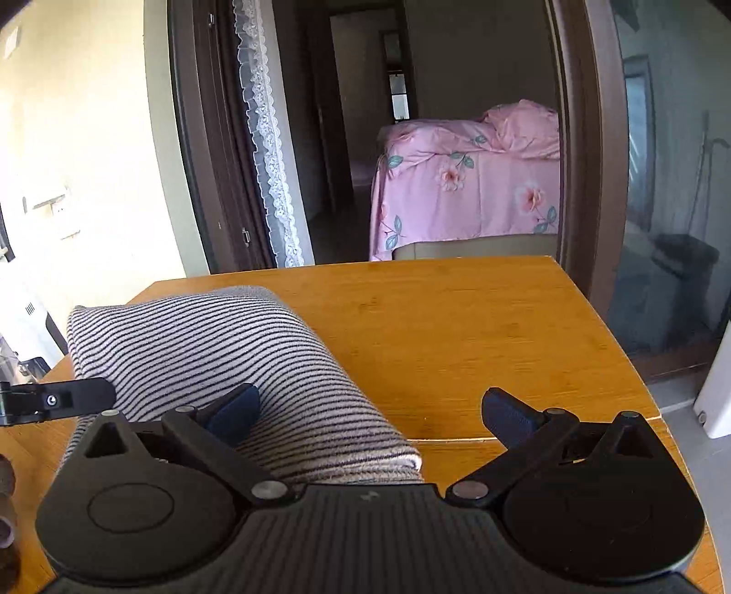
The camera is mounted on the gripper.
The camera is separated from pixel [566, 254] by 26 inches.
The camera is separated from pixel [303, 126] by 103 inches.
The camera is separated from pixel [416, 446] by 7 inches.
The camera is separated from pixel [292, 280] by 16 inches.
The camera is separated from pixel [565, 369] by 8 inches.
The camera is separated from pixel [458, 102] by 107 inches.
